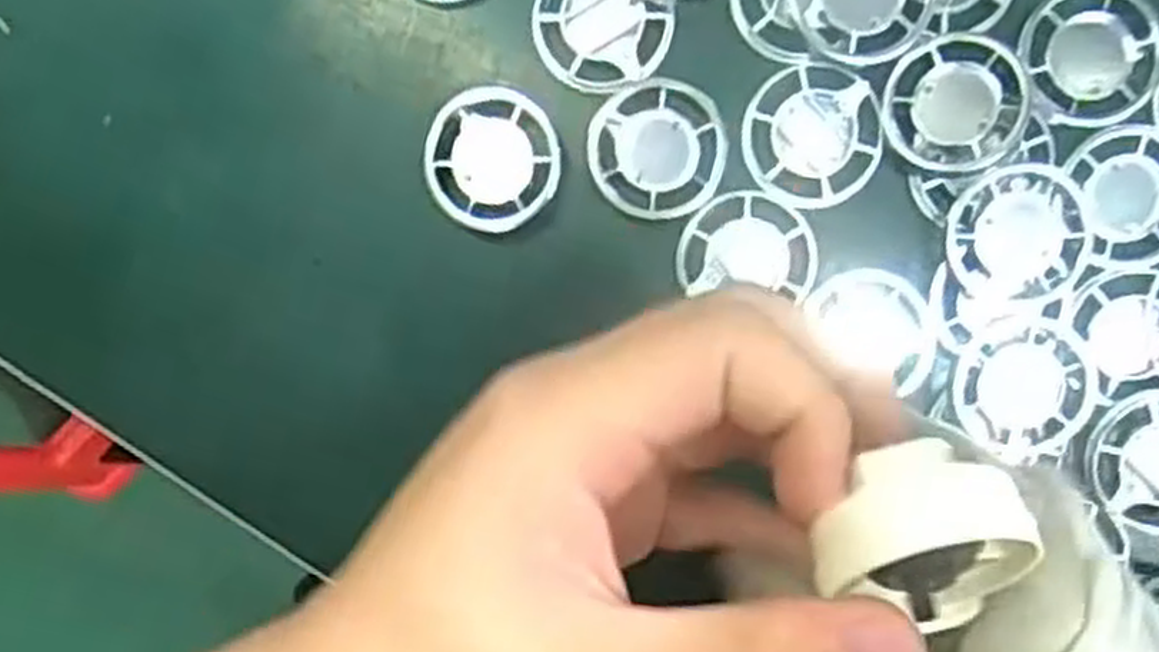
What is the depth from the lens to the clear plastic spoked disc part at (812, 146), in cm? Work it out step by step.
Edges: (812, 64), (812, 210)
Real span parallel to the image plane: about 4.1 cm
Span in pixels = 210 - 64 = 146 px
Focal length: about 1120 px
Depth = focal length * real span / span in pixels = 1120 * 4.1 / 146 = 31.5 cm
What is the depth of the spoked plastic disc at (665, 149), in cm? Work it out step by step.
Edges: (656, 77), (656, 221)
Real span parallel to the image plane: about 4.1 cm
Span in pixels = 221 - 77 = 144 px
Depth = focal length * real span / span in pixels = 1120 * 4.1 / 144 = 31.9 cm
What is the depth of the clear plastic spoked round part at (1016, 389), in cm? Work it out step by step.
Edges: (950, 389), (1098, 389)
Real span parallel to the image plane: about 4.2 cm
Span in pixels = 1098 - 950 = 148 px
Depth = focal length * real span / span in pixels = 1120 * 4.2 / 148 = 31.8 cm
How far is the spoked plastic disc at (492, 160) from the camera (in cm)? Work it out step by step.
Edges: (493, 85), (493, 236)
Real span parallel to the image plane: about 4.3 cm
Span in pixels = 236 - 85 = 151 px
Depth = focal length * real span / span in pixels = 1120 * 4.3 / 151 = 31.9 cm
